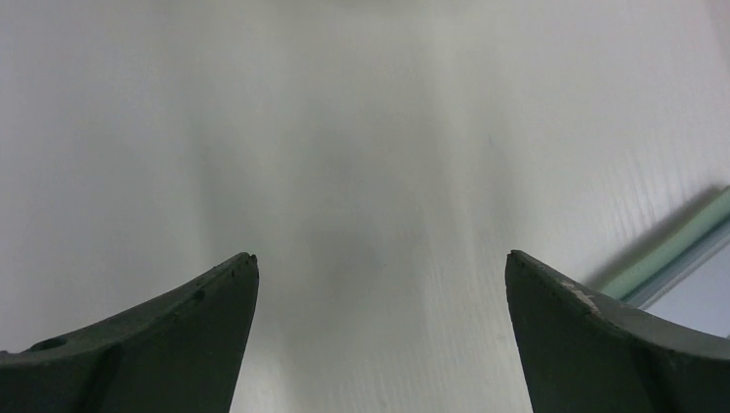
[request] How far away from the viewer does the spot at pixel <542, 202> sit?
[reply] 0.20 meters
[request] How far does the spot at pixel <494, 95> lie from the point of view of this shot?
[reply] 0.20 meters
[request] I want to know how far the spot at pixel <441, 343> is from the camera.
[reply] 0.19 meters
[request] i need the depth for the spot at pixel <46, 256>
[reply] 0.19 meters
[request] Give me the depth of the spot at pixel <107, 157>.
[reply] 0.19 meters
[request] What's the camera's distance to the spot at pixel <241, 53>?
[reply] 0.20 meters
